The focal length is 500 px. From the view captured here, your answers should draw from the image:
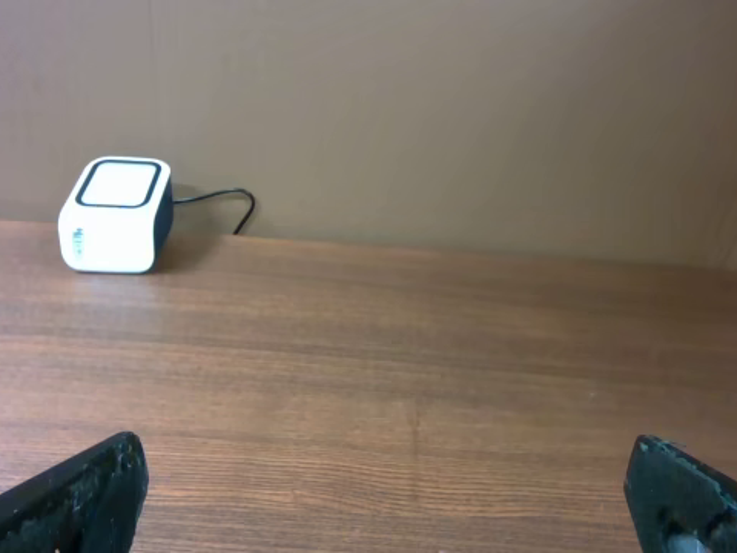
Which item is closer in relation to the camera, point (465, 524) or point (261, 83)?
point (465, 524)

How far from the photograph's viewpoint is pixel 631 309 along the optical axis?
0.541m

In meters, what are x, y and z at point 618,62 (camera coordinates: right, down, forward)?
(0.285, -0.245, 0.554)

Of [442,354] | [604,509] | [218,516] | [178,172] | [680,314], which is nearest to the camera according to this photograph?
[218,516]

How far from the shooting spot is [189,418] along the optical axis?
1.136 ft

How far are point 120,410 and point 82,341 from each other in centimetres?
9.9

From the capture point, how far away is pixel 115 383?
1.217ft

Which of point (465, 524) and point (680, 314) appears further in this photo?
point (680, 314)

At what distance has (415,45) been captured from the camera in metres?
0.548

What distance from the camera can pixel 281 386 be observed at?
0.383 m

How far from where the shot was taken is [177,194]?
0.623 meters

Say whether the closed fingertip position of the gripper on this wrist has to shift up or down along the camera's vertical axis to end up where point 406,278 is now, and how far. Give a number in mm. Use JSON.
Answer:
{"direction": "up", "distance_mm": 32}

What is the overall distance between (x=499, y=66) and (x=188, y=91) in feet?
1.165

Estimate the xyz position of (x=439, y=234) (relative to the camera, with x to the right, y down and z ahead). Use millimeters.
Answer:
(93, -55, 645)

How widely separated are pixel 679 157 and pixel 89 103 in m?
0.707

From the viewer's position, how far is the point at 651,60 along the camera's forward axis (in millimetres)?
552

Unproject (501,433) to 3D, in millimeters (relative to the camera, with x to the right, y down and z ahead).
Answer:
(96, 113, 354)

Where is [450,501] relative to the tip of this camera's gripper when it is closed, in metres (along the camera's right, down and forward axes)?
(0.047, 0.102, 0.205)

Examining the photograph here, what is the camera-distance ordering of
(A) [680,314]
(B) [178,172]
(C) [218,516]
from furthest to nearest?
1. (B) [178,172]
2. (A) [680,314]
3. (C) [218,516]

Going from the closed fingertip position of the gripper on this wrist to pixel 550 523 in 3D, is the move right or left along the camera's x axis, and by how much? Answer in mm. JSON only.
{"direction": "right", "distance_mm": 105}

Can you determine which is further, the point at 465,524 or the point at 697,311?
the point at 697,311

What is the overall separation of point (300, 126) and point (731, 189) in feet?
1.805

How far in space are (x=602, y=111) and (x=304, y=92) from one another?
350 millimetres

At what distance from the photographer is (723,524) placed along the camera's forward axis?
0.217 ft

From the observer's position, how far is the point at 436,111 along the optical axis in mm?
579

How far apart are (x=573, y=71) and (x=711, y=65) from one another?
0.161m

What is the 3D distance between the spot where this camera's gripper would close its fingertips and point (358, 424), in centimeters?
26.6
